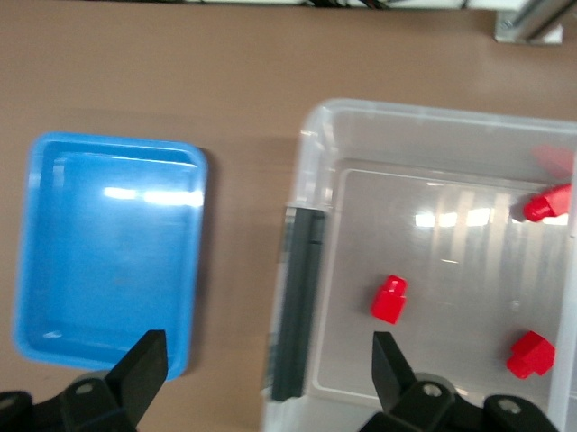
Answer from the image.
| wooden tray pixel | wooden tray not visible |
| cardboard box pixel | cardboard box not visible |
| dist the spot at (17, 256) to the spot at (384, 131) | 567 mm |
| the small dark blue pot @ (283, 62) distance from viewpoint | small dark blue pot not found |
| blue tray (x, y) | (108, 243) |
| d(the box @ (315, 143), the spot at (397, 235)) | 216 mm |
